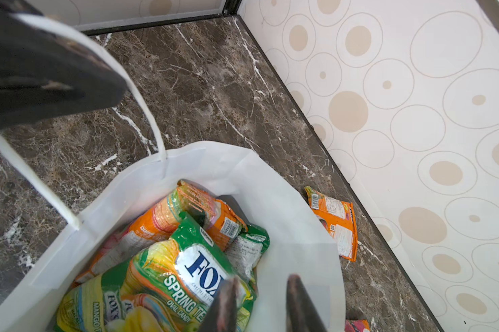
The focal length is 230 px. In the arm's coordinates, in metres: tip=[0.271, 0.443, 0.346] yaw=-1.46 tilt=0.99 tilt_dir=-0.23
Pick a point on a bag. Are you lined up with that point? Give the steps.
Bag: at (299, 211)
Going straight down, the gripper lands at: (186, 280)
Offset right in the picture ≈ 0.097 m
Offset up in the picture ≈ 0.061 m
Picture right, in the arm's axes = (cos(yaw), sin(yaw)) = (cos(-1.46), sin(-1.46)) = (0.111, -0.994)
Picture up, in the arm's axes = (-sin(yaw), cos(yaw)) = (0.994, 0.111)
Move = offset right · picture right + offset up · picture up = 0.097 · (0.111, -0.994) + 0.061 · (0.994, 0.111) = (0.071, -0.090) m
New position = tip + move = (0.271, 0.443) + (0.071, -0.090) = (0.342, 0.353) m
Length of the move = √(0.071² + (-0.090)²) = 0.115 m
Lined up (within 0.02 m)? 0.115 ≥ 0.02, so no
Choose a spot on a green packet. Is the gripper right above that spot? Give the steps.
Green packet: at (162, 275)
Going straight down, the gripper lands at: (186, 280)
Offset right in the picture ≈ -0.023 m
Offset up in the picture ≈ 0.005 m
Picture right, in the arm's axes = (cos(yaw), sin(yaw)) = (cos(-1.46), sin(-1.46)) = (0.111, -0.994)
Picture up, in the arm's axes = (-sin(yaw), cos(yaw)) = (0.994, 0.111)
Move = offset right · picture right + offset up · picture up = -0.023 · (0.111, -0.994) + 0.005 · (0.994, 0.111) = (0.002, 0.023) m
New position = tip + move = (0.271, 0.443) + (0.002, 0.023) = (0.273, 0.466) m
Length of the move = √(0.002² + 0.023²) = 0.023 m
Lined up (within 0.02 m)? 0.023 ≥ 0.02, so no
